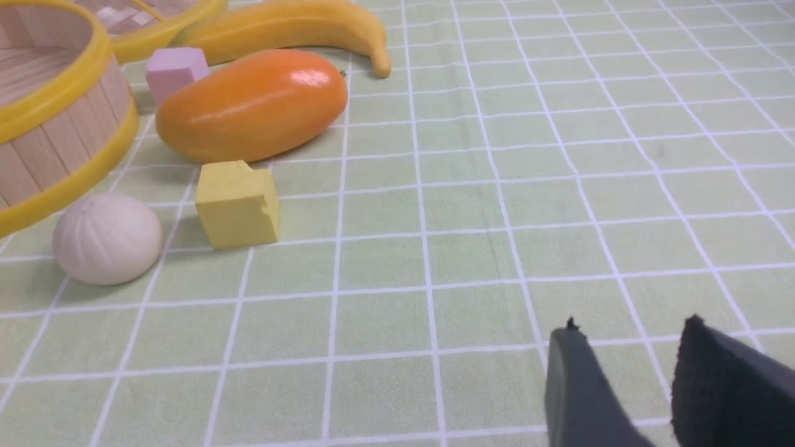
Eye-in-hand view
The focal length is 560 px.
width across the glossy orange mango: 65 millimeters
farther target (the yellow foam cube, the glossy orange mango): The glossy orange mango
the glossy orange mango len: 122 millimeters
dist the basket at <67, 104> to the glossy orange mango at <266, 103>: 114 millimeters
